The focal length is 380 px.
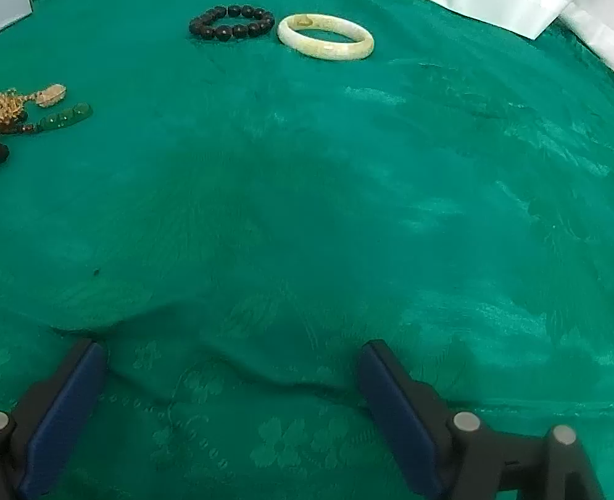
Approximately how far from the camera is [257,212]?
150 mm

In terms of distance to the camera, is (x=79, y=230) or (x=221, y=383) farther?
(x=79, y=230)

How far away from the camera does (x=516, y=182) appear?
194 mm

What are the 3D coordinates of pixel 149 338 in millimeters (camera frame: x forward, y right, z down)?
(110, -49, 29)

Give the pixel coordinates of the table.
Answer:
(482, 212)

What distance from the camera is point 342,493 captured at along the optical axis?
9.2 cm

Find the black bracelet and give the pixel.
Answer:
(231, 21)

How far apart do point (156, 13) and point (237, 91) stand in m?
0.185

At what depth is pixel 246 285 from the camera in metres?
0.128

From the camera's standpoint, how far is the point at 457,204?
172 mm

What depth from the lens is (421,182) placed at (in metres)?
0.177

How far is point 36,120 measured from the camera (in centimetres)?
17.4

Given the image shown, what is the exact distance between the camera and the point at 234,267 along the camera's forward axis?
13.2cm

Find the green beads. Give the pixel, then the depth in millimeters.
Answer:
(66, 117), 175 millimeters

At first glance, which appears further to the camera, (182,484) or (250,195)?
(250,195)

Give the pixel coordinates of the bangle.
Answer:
(325, 37)

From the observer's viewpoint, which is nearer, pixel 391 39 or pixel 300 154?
pixel 300 154

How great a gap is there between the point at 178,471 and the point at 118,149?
0.147 meters

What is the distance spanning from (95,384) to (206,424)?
0.034 meters

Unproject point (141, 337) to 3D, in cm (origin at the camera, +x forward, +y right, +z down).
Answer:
(10.9, -5.1, 2.8)

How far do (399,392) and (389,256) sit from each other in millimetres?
66
